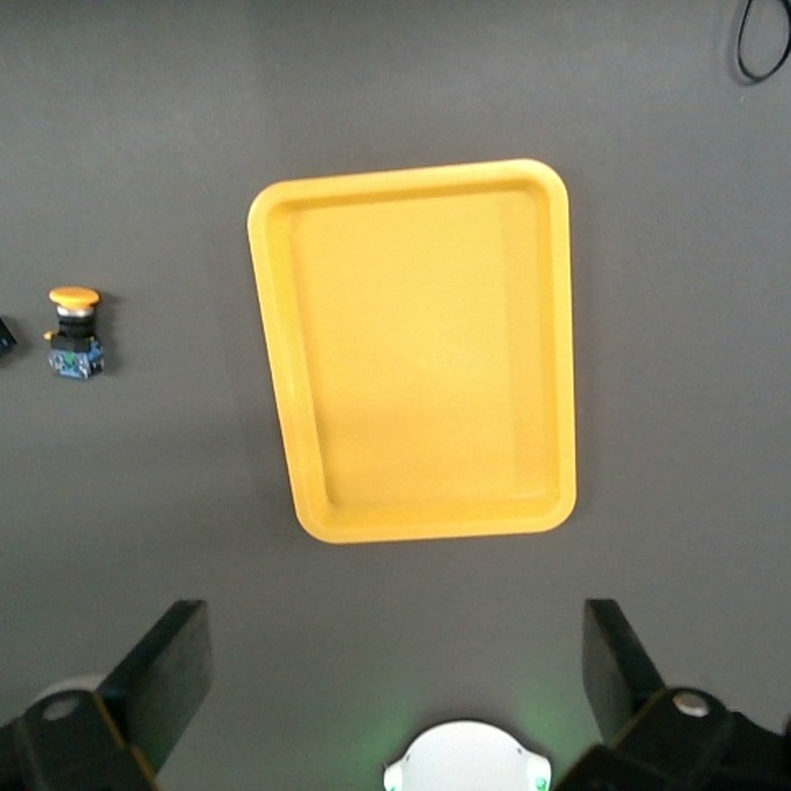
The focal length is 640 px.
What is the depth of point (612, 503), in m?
0.62
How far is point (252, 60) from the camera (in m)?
0.52
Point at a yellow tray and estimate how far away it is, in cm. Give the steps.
Position in the image: (416, 287)
Edge pixels: (404, 170), (432, 538)
Apparent size = √((432 − 404)² + (538 − 170)²) = 369 px
Real size ≈ 33.7 cm
Depth = focal length × real size ÷ apparent size = 640 × 33.7 ÷ 369 = 58.4 cm
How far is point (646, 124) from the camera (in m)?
0.52
